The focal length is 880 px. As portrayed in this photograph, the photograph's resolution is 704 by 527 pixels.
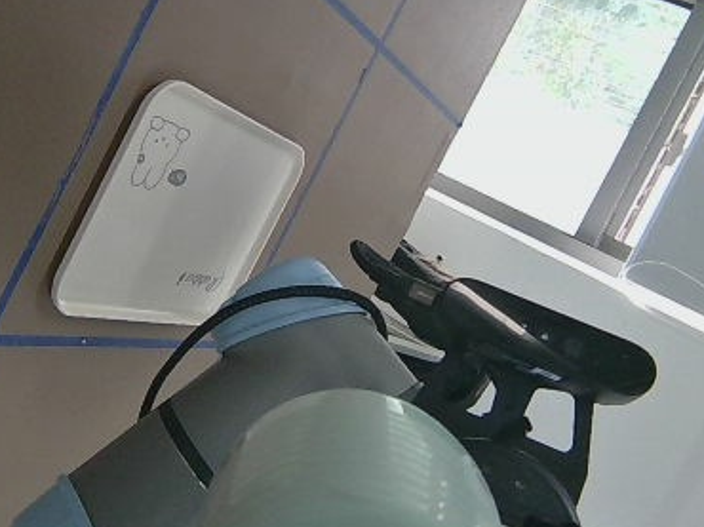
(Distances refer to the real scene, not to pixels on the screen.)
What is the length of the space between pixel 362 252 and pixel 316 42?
0.50 m

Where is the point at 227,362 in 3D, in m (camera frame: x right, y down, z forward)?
(-0.068, 0.054, 0.481)

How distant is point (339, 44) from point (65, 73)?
38.6 centimetres

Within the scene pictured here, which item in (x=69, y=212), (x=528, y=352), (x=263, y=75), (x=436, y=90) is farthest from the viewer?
(x=436, y=90)

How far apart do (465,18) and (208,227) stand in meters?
0.52

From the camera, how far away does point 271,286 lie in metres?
0.48

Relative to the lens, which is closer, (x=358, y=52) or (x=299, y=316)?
(x=299, y=316)

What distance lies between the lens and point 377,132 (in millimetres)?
1124

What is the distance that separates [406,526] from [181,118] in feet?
2.11

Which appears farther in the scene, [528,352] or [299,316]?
[299,316]

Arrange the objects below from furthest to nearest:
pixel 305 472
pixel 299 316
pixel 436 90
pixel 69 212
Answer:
1. pixel 436 90
2. pixel 69 212
3. pixel 299 316
4. pixel 305 472

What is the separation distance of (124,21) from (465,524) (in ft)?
1.83

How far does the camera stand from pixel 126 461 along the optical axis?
0.46 meters

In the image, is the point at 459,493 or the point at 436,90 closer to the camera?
the point at 459,493

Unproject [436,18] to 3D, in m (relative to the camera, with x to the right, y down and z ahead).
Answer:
(0.107, -0.310, 1.110)

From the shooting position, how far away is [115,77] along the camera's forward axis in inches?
26.03

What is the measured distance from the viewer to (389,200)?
50.42 inches

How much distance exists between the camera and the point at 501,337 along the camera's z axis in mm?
384

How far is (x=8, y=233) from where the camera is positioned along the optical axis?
644mm

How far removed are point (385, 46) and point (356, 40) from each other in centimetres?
7.5

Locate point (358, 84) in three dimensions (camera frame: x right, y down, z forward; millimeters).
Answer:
(8, -208, 1018)

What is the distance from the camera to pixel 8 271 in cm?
66.5

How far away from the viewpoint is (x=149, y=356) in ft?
2.98
